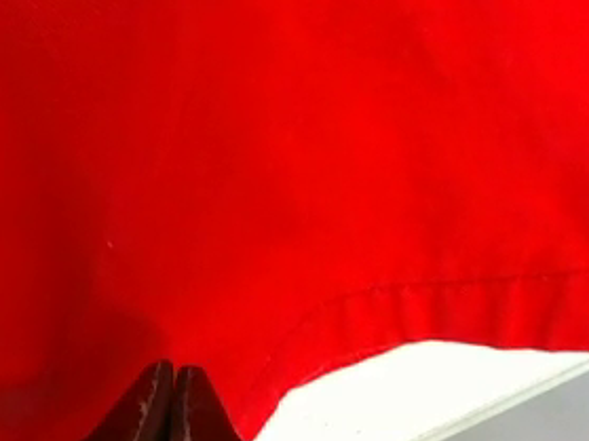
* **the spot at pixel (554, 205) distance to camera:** 177 millimetres.
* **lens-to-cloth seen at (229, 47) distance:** 153 millimetres.
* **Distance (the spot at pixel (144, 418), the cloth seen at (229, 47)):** 73 millimetres.
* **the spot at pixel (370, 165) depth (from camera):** 171 millimetres.
